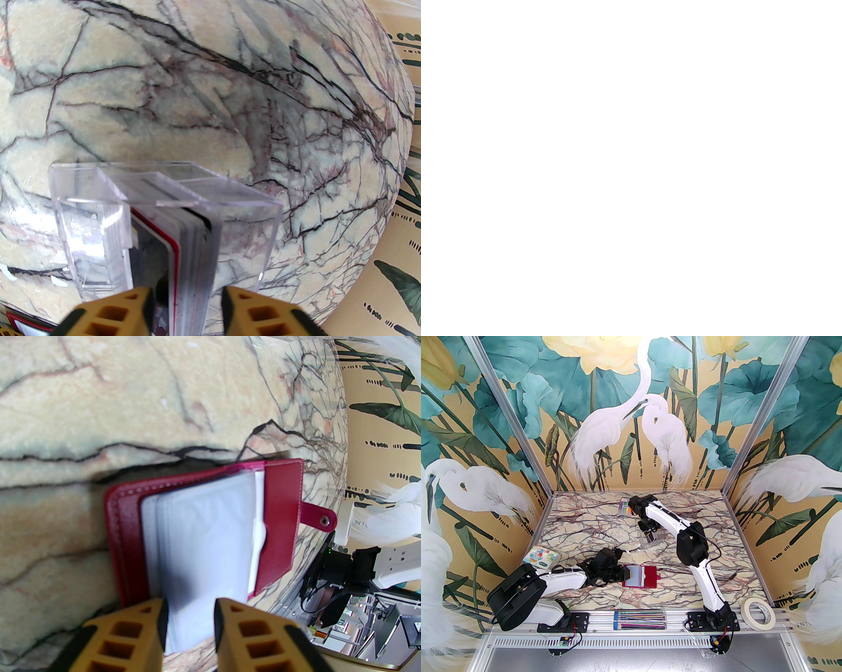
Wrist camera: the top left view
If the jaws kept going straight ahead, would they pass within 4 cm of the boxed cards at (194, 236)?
yep
